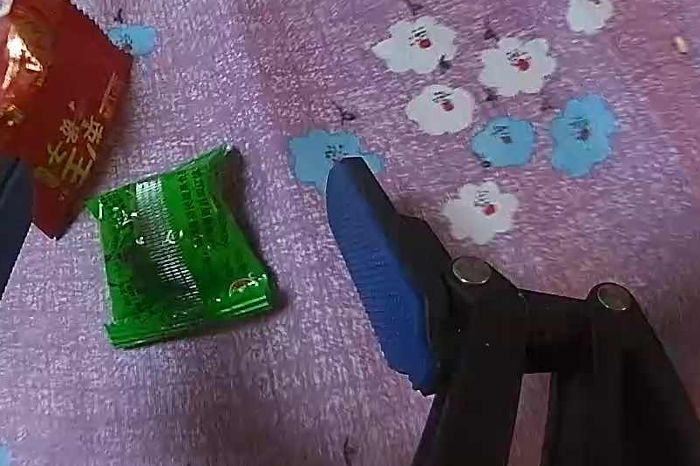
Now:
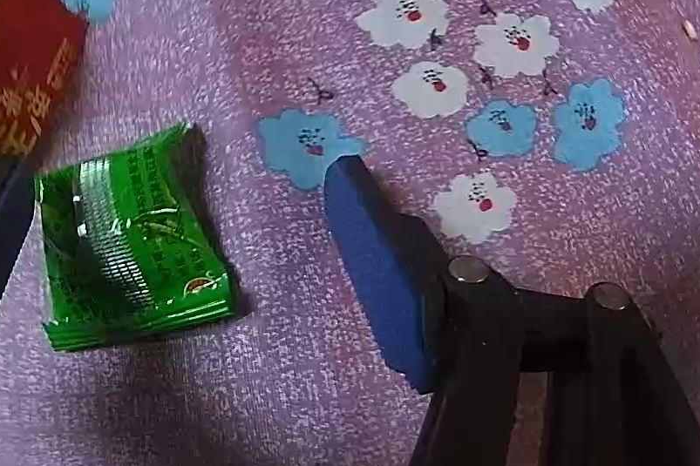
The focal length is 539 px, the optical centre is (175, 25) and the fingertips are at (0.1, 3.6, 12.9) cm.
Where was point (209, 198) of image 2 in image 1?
[248, 210]
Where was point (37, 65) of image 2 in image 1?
[91, 98]
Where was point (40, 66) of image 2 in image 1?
[93, 98]
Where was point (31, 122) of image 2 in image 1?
[87, 148]
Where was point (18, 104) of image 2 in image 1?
[76, 133]
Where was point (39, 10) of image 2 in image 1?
[89, 46]
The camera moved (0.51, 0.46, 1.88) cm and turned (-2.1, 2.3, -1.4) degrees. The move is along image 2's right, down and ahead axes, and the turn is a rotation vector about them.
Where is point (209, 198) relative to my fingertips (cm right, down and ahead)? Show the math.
In image 1: (248, 210)
Lens distortion: too large to triangulate
Depth by eye ≈ 12.5 cm
Right of the camera ≈ 0.8 cm
Down from the camera ≈ 4.2 cm
From the fingertips = (right, down, depth) - fingertips = (0.8, 4.2, 12.5) - (0.1, 3.6, 12.9) = (0.7, 0.6, -0.4) cm
Between the fingers? yes
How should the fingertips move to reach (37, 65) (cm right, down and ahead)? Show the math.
In image 1: (91, 98)
Lens distortion: too large to triangulate
Depth by eye ≈ 14.6 cm
Right of the camera = (x - centre x) * depth / focal length = (37 - 175) * 14.6 / 539 = -3.7 cm
Down from the camera = (y - centre y) * depth / focal length = (65 - 25) * 14.6 / 539 = 1.1 cm
From the fingertips = (right, down, depth) - fingertips = (-3.7, 1.1, 14.6) - (0.1, 3.6, 12.9) = (-3.8, -2.5, 1.7) cm
Between the fingers? no
